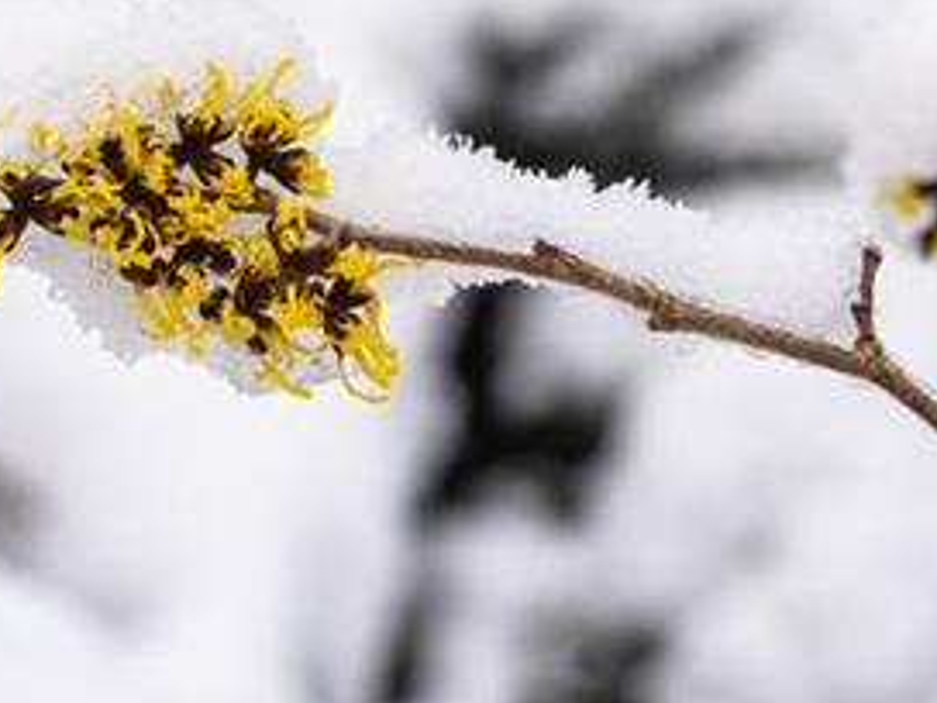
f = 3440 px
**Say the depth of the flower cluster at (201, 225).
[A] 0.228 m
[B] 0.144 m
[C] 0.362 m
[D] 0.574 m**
[C] 0.362 m

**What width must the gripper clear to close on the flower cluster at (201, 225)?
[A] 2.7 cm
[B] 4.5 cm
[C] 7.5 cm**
[B] 4.5 cm

